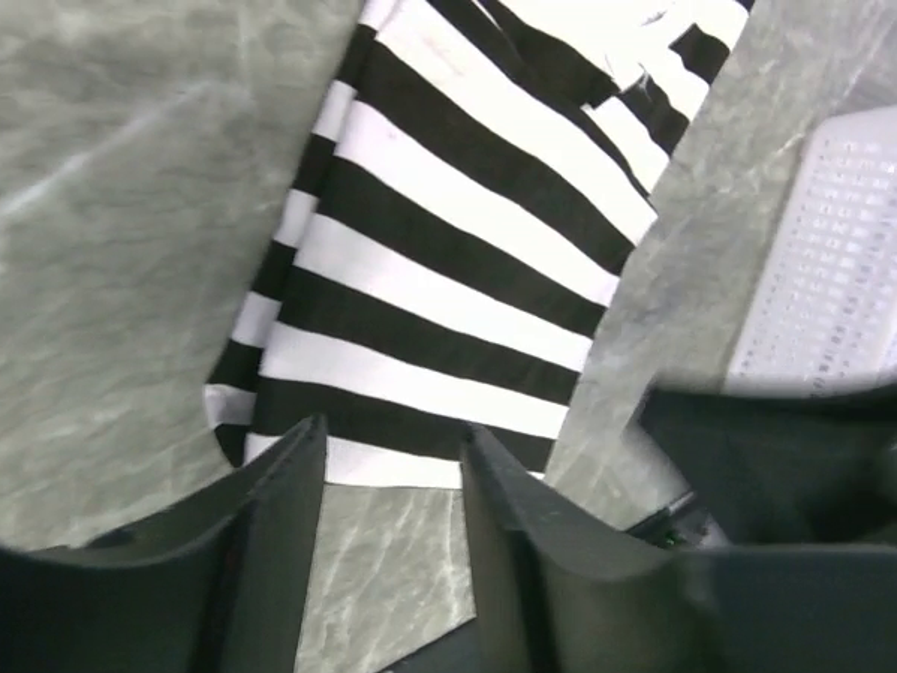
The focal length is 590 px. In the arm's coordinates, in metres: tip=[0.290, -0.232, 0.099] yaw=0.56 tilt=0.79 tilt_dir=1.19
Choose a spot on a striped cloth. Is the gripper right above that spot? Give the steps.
Striped cloth: at (466, 216)
Where the gripper would land: (260, 339)
Error right in the picture ≈ 0.091 m
Error up in the picture ≈ 0.032 m
Picture right, in the arm's axes = (cos(yaw), sin(yaw)) = (cos(0.56), sin(0.56)) = (0.847, 0.531)
Picture up, in the arm's axes = (-sin(yaw), cos(yaw)) = (-0.531, 0.847)
Move = error right × picture right + error up × picture up = 0.091 × (0.847, 0.531) + 0.032 × (-0.531, 0.847) = (0.060, 0.075) m
Target = tip + move = (0.290, -0.232) + (0.060, 0.075) = (0.350, -0.157) m
Distance to move = √(0.060² + 0.075²) = 0.096 m
Lined up (within 0.02 m)? 0.096 ≥ 0.02, so no
